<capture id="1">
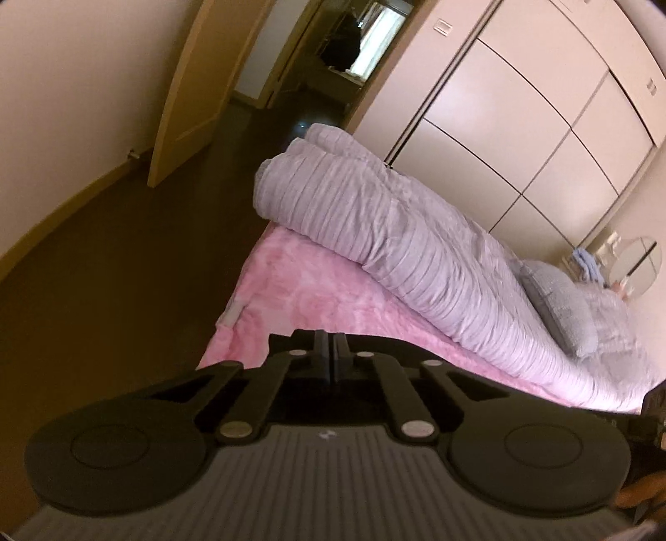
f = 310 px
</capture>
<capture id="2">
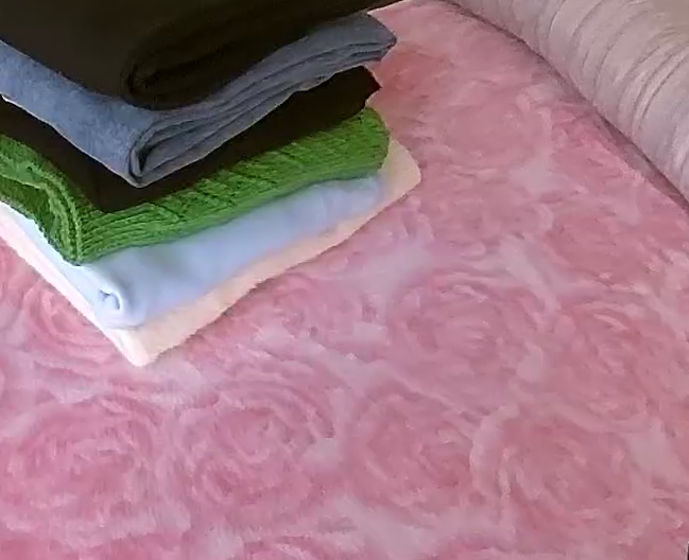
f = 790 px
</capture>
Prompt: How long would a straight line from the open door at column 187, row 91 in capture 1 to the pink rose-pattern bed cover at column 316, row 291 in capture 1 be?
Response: 112.7 cm

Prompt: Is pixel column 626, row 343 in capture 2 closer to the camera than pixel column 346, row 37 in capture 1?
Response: Yes

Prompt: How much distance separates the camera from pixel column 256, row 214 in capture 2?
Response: 57.6 cm

